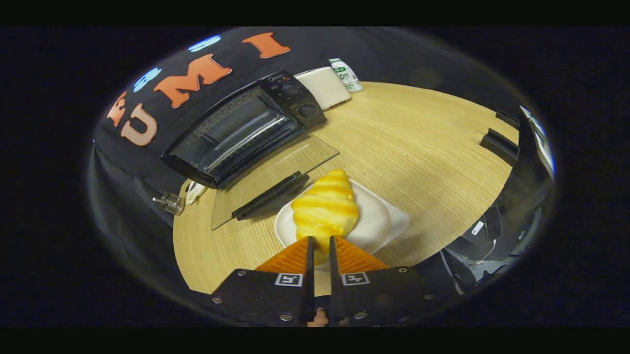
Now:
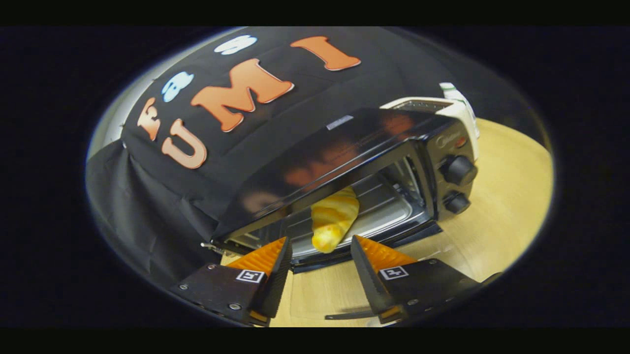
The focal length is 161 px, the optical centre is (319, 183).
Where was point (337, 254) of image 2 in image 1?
[242, 161]
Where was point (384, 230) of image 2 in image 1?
[265, 136]
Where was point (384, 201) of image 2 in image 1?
[268, 125]
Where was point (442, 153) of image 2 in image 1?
[278, 86]
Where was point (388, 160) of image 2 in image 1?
[254, 93]
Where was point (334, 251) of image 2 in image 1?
[240, 158]
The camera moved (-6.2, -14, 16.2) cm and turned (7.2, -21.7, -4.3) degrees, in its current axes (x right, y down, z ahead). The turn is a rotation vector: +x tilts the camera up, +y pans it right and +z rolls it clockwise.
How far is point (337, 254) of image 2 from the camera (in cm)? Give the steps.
Same point in image 1: (242, 161)
Lens distortion: too large to triangulate
Estimated depth ≈ 21.5 cm
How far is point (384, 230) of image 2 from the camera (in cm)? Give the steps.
Same point in image 1: (265, 136)
Lens distortion: too large to triangulate
Estimated depth ≈ 17.9 cm
